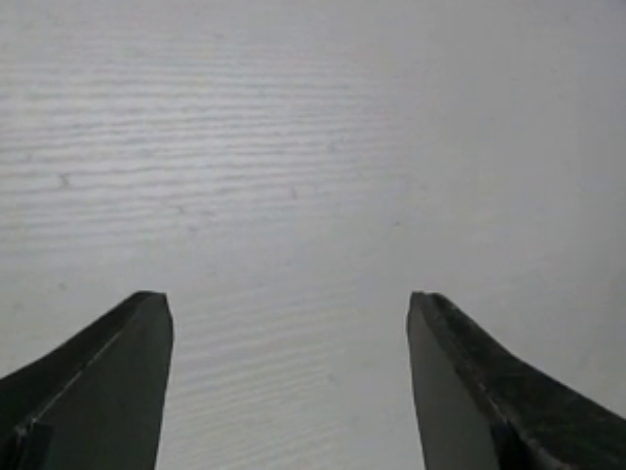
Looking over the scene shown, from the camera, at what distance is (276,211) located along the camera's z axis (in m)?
0.292

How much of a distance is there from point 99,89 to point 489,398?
0.211m

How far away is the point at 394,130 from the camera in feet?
1.057

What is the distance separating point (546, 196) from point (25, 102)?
0.218 meters

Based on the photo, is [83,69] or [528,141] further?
[528,141]

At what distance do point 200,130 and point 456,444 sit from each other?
0.196 meters

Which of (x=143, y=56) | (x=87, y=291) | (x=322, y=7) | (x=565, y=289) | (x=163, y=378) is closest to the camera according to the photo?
(x=163, y=378)

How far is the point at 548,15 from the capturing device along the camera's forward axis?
0.376m

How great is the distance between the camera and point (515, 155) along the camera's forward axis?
0.349m

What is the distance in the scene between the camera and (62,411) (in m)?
0.093

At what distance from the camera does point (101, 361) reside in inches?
4.29

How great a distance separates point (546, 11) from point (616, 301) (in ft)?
0.454

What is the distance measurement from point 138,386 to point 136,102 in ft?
0.540

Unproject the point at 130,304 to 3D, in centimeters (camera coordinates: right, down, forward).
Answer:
(-3.0, 1.1, 13.4)

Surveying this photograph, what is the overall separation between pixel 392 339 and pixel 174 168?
0.103 meters

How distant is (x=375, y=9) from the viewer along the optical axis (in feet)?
1.081

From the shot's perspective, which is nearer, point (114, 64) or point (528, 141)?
point (114, 64)

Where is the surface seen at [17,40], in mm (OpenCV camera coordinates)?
(-96, -63, 261)

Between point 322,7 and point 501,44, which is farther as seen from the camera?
point 501,44

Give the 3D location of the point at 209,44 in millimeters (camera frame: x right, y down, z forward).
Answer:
(-38, -69, 292)

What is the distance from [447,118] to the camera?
33.6 cm

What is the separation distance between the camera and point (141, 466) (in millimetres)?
132

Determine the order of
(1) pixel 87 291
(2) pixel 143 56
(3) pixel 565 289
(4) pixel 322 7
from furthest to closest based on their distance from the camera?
1. (3) pixel 565 289
2. (4) pixel 322 7
3. (2) pixel 143 56
4. (1) pixel 87 291
